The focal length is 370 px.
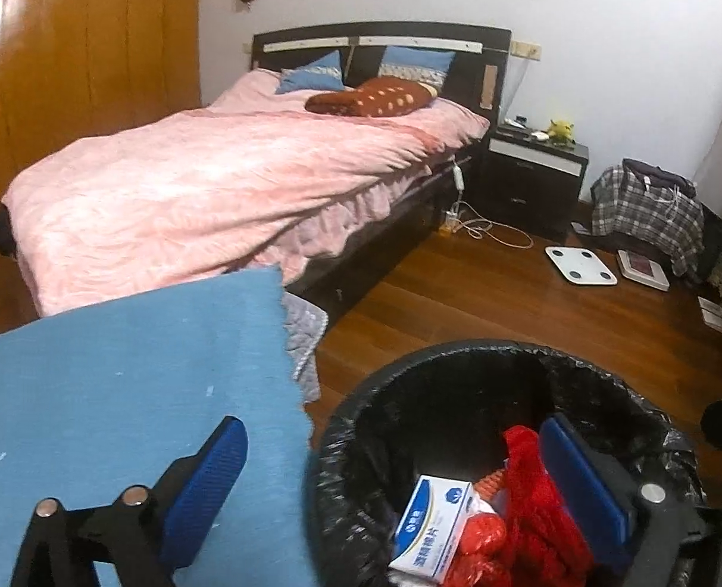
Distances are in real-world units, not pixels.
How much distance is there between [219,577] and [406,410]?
22.1cm

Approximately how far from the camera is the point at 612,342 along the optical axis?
3.455 ft

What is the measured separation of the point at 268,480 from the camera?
0.833 ft

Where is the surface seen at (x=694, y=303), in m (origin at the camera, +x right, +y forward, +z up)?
(1.635, 1.234, -0.020)

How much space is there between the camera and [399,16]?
1738 millimetres

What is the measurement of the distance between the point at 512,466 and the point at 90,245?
752 millimetres

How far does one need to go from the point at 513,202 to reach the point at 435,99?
0.691 metres

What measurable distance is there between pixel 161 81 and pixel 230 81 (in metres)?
0.672

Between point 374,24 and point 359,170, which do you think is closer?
point 359,170

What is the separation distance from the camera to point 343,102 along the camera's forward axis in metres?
1.414

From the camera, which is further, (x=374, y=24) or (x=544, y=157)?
(x=374, y=24)

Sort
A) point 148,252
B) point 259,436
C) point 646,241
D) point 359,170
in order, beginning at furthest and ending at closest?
point 646,241
point 359,170
point 148,252
point 259,436

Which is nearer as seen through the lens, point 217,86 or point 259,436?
point 259,436

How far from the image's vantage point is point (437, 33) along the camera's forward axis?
165.8cm

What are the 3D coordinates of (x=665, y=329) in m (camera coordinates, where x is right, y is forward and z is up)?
(1.228, 1.096, -0.129)

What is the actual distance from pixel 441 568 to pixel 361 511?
0.125m

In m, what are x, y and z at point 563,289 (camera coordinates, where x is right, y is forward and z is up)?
(0.812, 1.307, 0.025)

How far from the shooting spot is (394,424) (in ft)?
1.041

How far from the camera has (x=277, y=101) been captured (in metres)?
1.817

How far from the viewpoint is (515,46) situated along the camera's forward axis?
4.953ft

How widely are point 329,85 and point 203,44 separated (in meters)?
1.833

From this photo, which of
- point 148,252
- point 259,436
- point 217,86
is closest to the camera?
point 259,436

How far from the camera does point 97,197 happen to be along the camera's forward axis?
24.40 inches
